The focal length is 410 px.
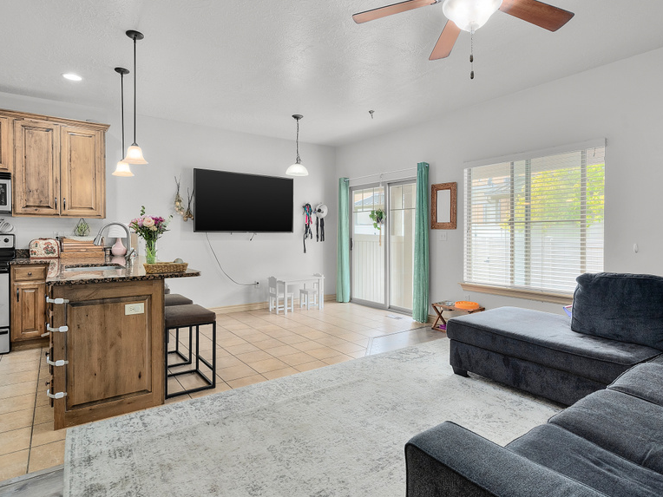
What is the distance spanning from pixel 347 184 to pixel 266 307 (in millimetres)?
2410

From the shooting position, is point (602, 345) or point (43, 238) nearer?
point (602, 345)

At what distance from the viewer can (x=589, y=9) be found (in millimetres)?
2748

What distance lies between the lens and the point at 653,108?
338cm

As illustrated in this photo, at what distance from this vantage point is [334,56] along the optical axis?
3.51 m

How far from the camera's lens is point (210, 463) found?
2161mm

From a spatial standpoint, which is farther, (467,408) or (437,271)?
(437,271)

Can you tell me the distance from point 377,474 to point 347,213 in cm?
515

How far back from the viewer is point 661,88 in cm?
333

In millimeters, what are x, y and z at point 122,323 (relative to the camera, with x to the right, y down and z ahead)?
(-1361, 483, 2702)

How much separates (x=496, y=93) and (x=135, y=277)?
397 centimetres

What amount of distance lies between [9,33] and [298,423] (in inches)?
140

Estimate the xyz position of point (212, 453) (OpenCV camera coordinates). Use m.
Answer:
(-0.64, 1.10, 2.26)

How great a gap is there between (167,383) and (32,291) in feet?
7.13

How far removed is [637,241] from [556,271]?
744mm

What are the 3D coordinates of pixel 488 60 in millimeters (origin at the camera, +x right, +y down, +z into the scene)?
(1370, -1650, 3543)

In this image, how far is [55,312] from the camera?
2.51m

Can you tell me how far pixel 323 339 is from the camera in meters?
4.57

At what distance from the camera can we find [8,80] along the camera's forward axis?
4.06m

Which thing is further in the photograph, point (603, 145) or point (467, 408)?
point (603, 145)

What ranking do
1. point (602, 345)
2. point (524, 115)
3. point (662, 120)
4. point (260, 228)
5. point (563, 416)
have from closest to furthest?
point (563, 416)
point (602, 345)
point (662, 120)
point (524, 115)
point (260, 228)

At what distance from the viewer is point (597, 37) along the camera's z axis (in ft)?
10.3

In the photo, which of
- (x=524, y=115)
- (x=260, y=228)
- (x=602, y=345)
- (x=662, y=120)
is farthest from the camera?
(x=260, y=228)
